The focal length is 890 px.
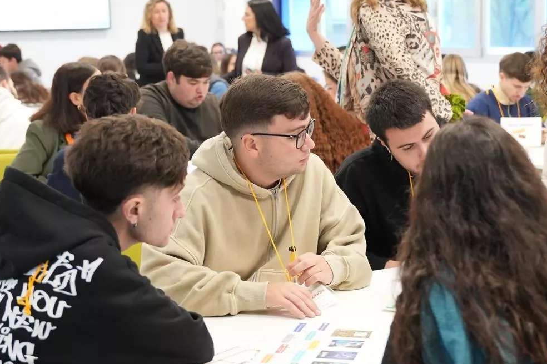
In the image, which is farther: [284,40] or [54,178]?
[284,40]

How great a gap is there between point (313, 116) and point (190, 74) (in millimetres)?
1244

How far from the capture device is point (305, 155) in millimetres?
2320

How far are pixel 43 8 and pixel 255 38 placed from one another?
6.45 metres

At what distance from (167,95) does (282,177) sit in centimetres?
220

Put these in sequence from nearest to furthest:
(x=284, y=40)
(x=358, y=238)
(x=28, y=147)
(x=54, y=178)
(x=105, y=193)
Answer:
(x=105, y=193) → (x=358, y=238) → (x=54, y=178) → (x=28, y=147) → (x=284, y=40)

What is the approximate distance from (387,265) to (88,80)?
1705 millimetres

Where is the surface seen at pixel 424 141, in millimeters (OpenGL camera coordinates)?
(452, 121, -2653)

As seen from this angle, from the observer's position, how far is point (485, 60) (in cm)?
899

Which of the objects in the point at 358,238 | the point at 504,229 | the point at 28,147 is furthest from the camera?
the point at 28,147

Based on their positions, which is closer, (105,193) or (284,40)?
(105,193)

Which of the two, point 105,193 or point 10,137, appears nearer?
point 105,193

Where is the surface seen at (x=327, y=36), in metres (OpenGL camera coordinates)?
(0.70, 1.85, -11.45)

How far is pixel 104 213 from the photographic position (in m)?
1.80

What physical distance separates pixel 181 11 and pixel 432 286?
40.3 feet

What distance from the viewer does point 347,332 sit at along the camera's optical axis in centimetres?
194

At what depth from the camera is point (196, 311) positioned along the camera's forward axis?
6.86 feet

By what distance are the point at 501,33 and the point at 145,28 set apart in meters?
3.58

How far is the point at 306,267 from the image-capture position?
221 cm

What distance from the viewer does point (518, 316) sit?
1204mm

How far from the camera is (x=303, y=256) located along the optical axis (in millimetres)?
2250

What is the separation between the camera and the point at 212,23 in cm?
1348

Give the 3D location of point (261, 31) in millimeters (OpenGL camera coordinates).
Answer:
(-78, 1035, -6205)
